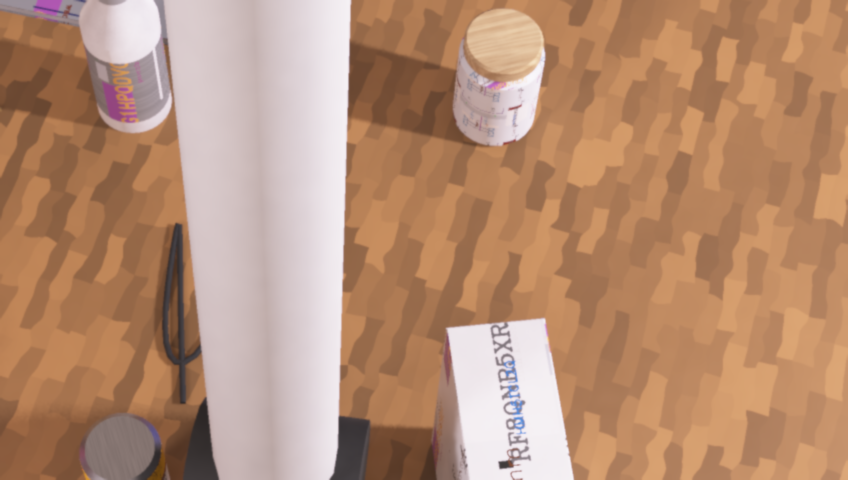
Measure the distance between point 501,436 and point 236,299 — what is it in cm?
29.0

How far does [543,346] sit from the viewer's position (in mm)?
1103

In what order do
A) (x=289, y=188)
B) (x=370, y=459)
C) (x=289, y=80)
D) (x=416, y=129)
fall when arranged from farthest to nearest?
(x=416, y=129), (x=370, y=459), (x=289, y=188), (x=289, y=80)

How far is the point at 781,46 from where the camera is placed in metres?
1.460

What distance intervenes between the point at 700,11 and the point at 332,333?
0.684m

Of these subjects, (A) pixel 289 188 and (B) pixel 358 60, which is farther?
(B) pixel 358 60

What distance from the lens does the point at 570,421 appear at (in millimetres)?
1290

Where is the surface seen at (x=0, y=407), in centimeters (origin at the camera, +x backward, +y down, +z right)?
(-127.5, 12.3, -31.1)

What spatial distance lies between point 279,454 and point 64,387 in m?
0.362

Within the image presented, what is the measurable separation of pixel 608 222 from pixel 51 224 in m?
0.436

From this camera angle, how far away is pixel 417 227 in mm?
1362

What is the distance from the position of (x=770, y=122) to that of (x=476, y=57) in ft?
0.893

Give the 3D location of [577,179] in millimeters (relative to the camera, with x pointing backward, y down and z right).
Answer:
(-1389, -48, 123)

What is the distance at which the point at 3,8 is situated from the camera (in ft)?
4.725

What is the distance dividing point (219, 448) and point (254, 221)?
26.6cm

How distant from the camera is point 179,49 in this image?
695 millimetres

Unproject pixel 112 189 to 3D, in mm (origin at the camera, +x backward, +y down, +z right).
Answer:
(-1366, -40, -245)

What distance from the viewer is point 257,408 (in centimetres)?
92.5

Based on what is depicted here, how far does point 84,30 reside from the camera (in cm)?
129.3

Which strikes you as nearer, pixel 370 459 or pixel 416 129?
pixel 370 459

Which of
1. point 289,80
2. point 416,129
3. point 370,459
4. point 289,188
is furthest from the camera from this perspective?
point 416,129

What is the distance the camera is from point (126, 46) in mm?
1289

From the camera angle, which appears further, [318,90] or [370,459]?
[370,459]
